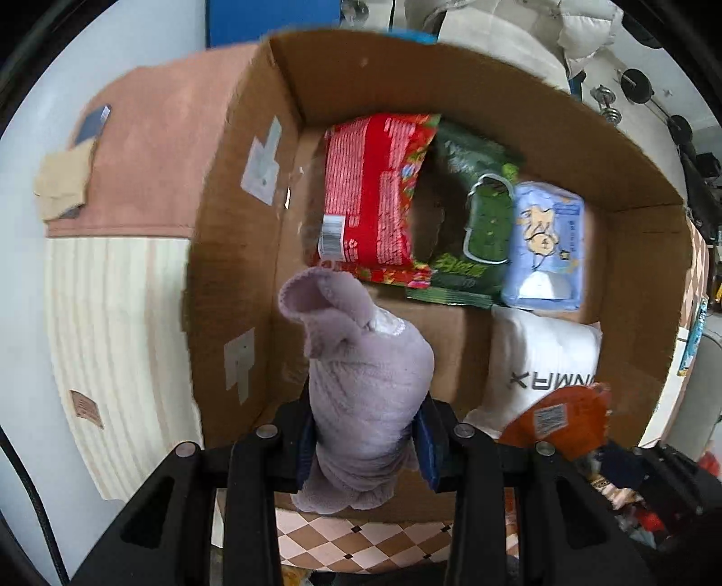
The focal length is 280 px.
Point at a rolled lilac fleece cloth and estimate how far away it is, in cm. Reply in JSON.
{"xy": [361, 374], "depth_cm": 7.4}
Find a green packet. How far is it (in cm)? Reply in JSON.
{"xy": [483, 216], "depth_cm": 14.7}
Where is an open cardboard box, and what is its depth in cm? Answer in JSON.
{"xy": [253, 225], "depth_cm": 15.1}
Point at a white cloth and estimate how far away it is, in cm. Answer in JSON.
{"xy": [541, 360], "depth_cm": 16.0}
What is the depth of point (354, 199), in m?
0.153
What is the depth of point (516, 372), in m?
0.169
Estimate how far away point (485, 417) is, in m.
0.190
